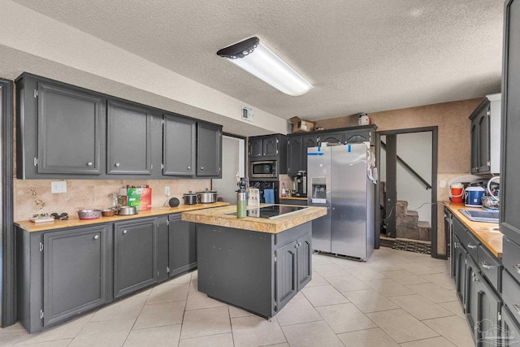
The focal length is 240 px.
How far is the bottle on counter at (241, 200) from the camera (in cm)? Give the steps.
Opposite edges: (241, 177), (241, 218)
Actual size ~ 36.6 cm
Apparent size = 218 - 177 = 41 px
Distance from the camera = focal length * actual size / apparent size = 240 * 36.6 / 41 = 214.2 cm
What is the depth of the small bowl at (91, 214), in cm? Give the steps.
Opposite edges: (78, 214), (101, 214)
Actual size ~ 23.2 cm
Apparent size = 101 - 78 = 23 px
Distance from the camera = focal length * actual size / apparent size = 240 * 23.2 / 23 = 242.1 cm
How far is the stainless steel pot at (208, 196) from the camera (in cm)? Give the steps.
Opposite edges: (196, 194), (217, 194)
Actual size ~ 33.2 cm
Apparent size = 217 - 196 = 21 px
Distance from the camera = focal length * actual size / apparent size = 240 * 33.2 / 21 = 379.4 cm
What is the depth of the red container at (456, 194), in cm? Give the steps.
Opposite edges: (456, 182), (456, 203)
Actual size ~ 30.5 cm
Apparent size = 203 - 182 = 21 px
Distance from the camera = focal length * actual size / apparent size = 240 * 30.5 / 21 = 348.6 cm
